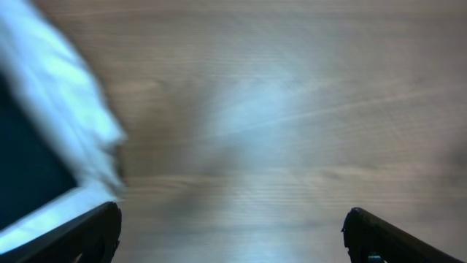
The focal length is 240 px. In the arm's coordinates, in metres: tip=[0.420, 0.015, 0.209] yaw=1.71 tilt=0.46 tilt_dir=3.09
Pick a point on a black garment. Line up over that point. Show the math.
Black garment: at (36, 177)
Spot straight below the gripper: (218, 157)
Error right in the picture ≈ -0.162 m
Error up in the picture ≈ -0.008 m
Picture right, in the arm's axes = (cos(yaw), sin(yaw)) = (cos(1.71), sin(1.71)) = (-0.139, 0.990)
Picture up, in the arm's axes = (-sin(yaw), cos(yaw)) = (-0.990, -0.139)
Move = error right × picture right + error up × picture up = -0.162 × (-0.139, 0.990) + (-0.008) × (-0.990, -0.139) = (0.030, -0.159) m
Target = tip + move = (0.420, 0.015) + (0.030, -0.159) = (0.450, -0.144) m
Distance to move = √(0.030² + (-0.159)²) = 0.162 m
Lined up to begin with (within 0.02 m)? 0.162 ≥ 0.02, so no
